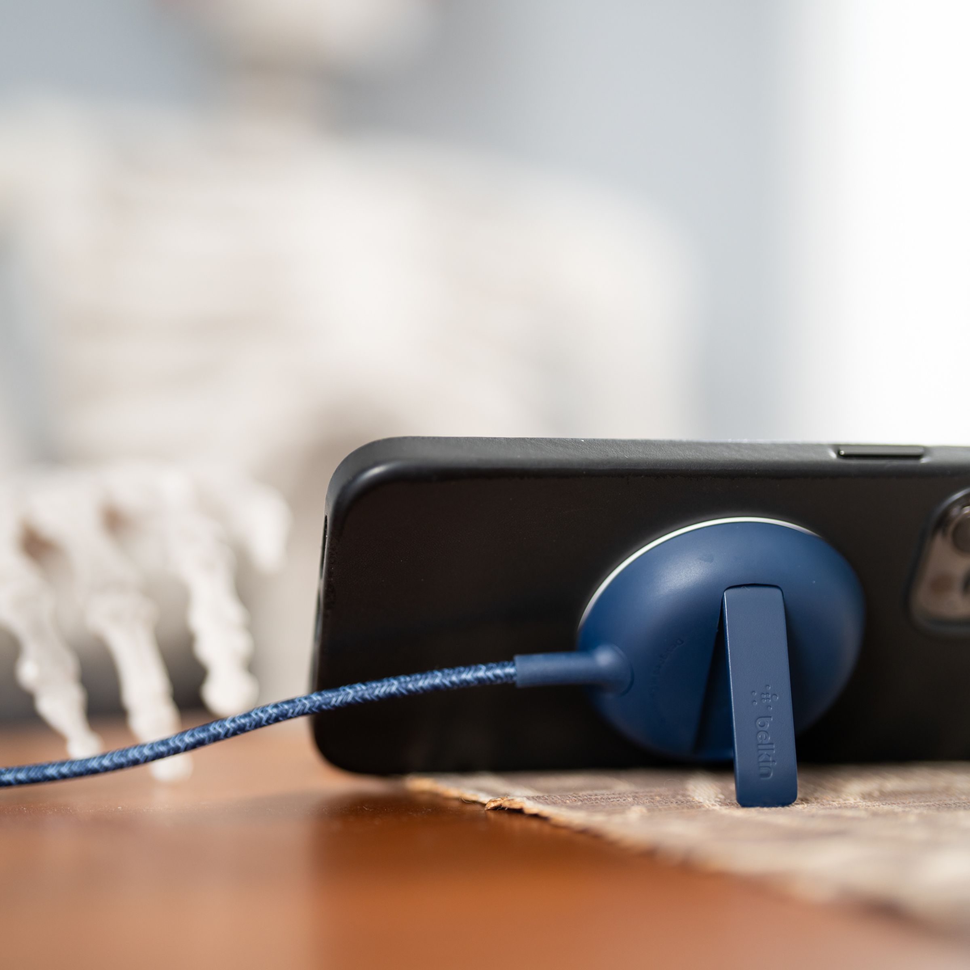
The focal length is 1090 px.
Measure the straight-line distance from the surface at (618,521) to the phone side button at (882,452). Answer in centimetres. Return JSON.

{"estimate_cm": 6.2}

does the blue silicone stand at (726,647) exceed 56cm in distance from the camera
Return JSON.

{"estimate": false}

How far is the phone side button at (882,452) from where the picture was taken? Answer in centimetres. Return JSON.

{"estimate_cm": 24.6}

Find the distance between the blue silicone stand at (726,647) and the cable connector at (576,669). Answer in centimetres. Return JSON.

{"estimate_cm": 3.4}

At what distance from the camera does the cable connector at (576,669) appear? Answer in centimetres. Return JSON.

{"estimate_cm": 24.5}

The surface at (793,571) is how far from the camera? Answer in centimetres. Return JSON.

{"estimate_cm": 24.1}

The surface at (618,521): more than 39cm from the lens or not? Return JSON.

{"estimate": false}

